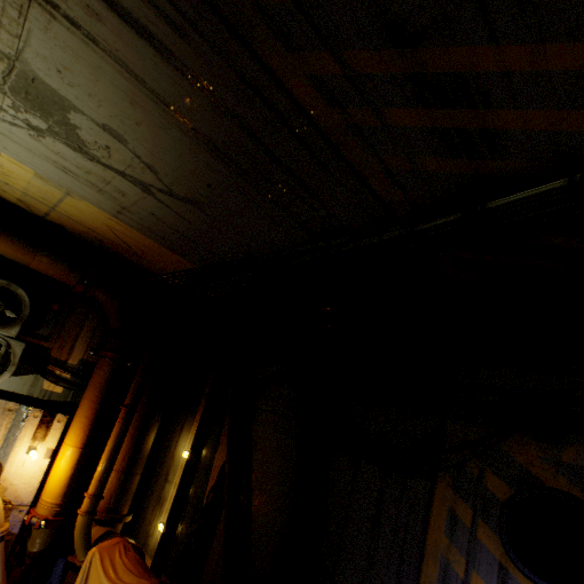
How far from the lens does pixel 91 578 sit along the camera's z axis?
496 cm

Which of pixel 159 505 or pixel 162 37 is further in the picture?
pixel 159 505

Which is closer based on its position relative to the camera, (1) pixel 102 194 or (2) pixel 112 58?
(2) pixel 112 58

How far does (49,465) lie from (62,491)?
73 centimetres

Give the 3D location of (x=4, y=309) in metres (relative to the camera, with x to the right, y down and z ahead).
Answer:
(-4.71, 0.30, 5.59)

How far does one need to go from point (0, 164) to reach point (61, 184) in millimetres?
838

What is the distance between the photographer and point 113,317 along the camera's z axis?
680 cm

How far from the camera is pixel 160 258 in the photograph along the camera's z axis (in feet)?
21.3

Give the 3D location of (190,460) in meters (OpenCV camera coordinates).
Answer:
(-1.92, 3.18, 6.50)

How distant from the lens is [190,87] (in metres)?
2.85

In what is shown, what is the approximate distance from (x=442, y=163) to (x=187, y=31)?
1.99m

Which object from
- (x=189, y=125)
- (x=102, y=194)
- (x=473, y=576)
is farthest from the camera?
(x=102, y=194)

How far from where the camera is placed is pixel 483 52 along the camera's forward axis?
217 centimetres

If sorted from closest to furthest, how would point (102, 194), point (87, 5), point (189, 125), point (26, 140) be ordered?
point (87, 5), point (189, 125), point (26, 140), point (102, 194)

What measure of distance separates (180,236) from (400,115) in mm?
3676

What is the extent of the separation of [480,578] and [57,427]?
6545mm

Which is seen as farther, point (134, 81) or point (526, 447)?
point (526, 447)

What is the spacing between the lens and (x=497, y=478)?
3.73 m

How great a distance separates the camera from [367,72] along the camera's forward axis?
95.4 inches

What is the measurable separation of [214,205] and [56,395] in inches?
200

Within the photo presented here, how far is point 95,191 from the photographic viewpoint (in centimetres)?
480

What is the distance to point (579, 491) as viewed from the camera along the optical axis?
332 centimetres

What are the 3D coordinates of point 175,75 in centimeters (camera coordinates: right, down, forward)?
(-88, -159, 278)
